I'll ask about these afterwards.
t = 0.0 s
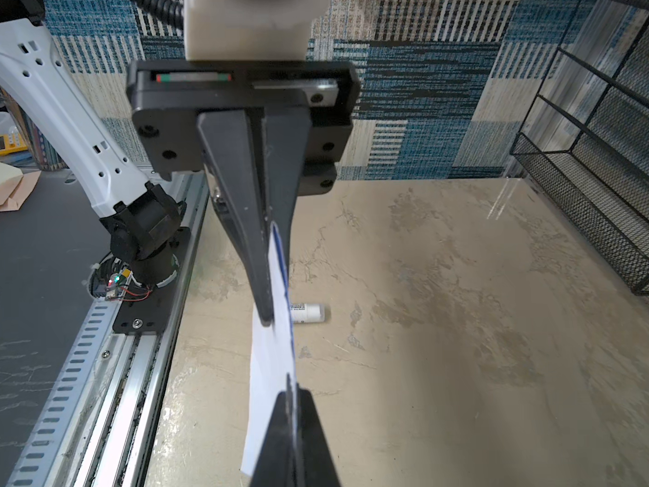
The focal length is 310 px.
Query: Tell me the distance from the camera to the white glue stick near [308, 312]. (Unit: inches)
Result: 17.2 in.
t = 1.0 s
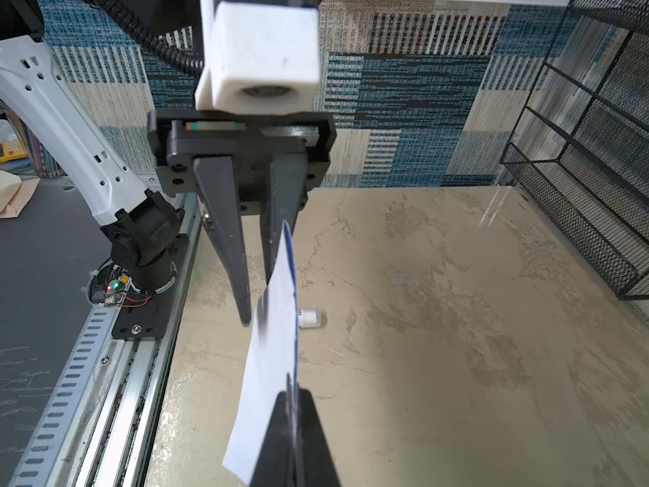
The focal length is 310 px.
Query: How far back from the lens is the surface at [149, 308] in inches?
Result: 17.4 in.
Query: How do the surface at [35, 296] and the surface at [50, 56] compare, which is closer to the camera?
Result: The surface at [50, 56].
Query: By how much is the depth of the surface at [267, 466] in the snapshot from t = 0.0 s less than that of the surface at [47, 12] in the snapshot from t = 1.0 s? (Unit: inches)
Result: 16.2 in.
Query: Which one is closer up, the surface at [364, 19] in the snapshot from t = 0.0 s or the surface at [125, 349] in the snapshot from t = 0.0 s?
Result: The surface at [125, 349] in the snapshot from t = 0.0 s.
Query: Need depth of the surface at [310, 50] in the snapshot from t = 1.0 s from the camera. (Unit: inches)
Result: 3.6 in.
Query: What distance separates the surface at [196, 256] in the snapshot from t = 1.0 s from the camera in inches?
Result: 20.9 in.
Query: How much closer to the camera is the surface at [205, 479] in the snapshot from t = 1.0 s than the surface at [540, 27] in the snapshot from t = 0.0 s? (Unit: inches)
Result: 11.3 in.
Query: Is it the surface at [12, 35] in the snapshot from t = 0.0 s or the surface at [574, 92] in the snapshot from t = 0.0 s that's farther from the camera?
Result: The surface at [574, 92] in the snapshot from t = 0.0 s.
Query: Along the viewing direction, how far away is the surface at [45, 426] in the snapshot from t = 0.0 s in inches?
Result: 12.8 in.
